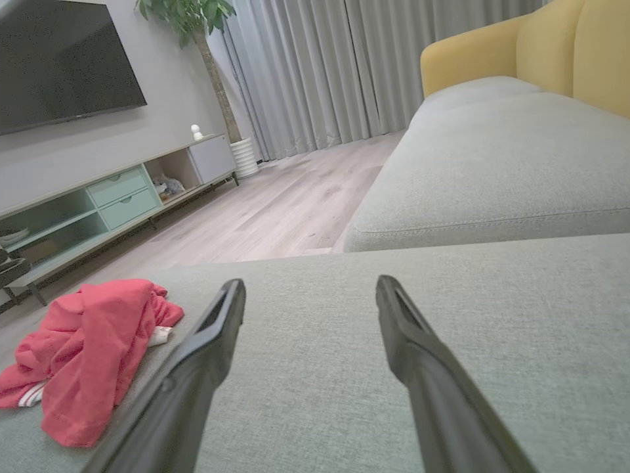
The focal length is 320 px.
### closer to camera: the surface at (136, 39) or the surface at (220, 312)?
surface at (220, 312)

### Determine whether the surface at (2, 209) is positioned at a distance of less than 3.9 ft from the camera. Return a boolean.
False

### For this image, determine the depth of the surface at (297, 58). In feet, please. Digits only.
11.4

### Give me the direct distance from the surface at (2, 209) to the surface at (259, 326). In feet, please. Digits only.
7.3

